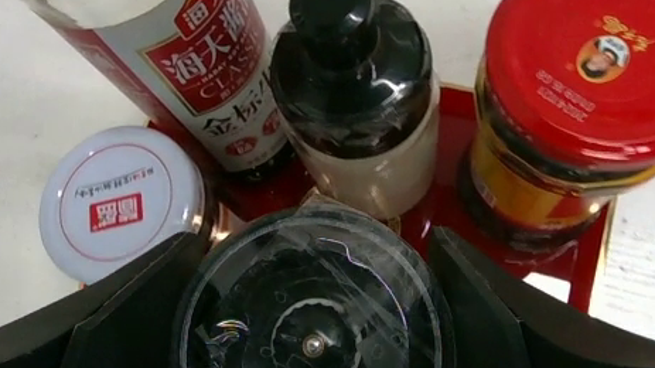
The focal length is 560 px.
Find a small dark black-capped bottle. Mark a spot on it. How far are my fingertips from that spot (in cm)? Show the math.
Where the fingertips would meet: at (313, 243), depth: about 14.9 cm
Small dark black-capped bottle: at (355, 91), depth: about 18.1 cm
Ahead = object depth - fingertip depth = 18.1 - 14.9 = 3.2 cm
Right of the fingertips: about 1.3 cm
Down from the fingertips: about -4.5 cm
Total distance = sqrt(ahead^2 + right^2 + down^2) = sqrt(3.2^2 + 1.3^2 + (-4.5)^2) = 5.7 cm
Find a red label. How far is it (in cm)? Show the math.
Pixel: (111, 214)
Edges: (89, 219), (141, 206)
Apparent size = sqrt((141 - 89)^2 + (219 - 206)^2) = 54 px
Real size: about 2.0 cm
Depth = focal length * real size / apparent size = 560 * 2.0 / 54 = 20.7 cm
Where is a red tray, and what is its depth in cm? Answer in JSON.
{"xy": [576, 263], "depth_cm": 26.0}
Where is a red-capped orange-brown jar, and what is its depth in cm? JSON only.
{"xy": [607, 70], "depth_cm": 14.9}
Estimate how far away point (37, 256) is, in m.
0.31
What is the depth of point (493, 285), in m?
0.10
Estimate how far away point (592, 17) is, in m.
0.15
